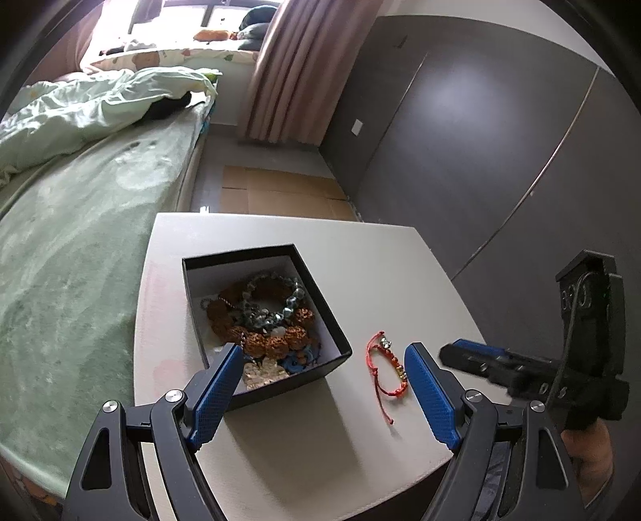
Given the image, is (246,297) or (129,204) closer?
(246,297)

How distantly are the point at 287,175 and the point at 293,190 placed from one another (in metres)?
0.15

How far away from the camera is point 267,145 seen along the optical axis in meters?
1.47

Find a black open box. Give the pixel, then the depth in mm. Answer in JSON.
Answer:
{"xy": [320, 320], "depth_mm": 201}

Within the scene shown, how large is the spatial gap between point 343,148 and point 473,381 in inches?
55.80

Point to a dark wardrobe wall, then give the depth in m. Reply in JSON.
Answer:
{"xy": [480, 140], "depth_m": 0.572}

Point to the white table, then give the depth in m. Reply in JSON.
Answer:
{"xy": [360, 264], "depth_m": 0.326}

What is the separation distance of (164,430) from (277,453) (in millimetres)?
137

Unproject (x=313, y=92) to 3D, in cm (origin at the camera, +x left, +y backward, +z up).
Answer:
(5.2, -123.0, 117.0)

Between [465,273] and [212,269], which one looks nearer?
[212,269]

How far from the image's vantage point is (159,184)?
1.023ft

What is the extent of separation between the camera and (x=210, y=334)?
18.7 cm

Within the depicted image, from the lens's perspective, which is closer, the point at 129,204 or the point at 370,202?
the point at 129,204

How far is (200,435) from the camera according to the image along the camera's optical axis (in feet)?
0.20

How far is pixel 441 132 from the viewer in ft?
2.34

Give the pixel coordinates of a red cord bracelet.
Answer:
[386,367]

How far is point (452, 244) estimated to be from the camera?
728mm

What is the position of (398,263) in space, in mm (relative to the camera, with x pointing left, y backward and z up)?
(-113, -355, 22)

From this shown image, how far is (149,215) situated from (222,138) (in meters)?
1.46

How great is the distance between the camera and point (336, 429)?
182 millimetres

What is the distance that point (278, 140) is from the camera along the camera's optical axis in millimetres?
1429

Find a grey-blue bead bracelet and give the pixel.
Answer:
(280, 296)
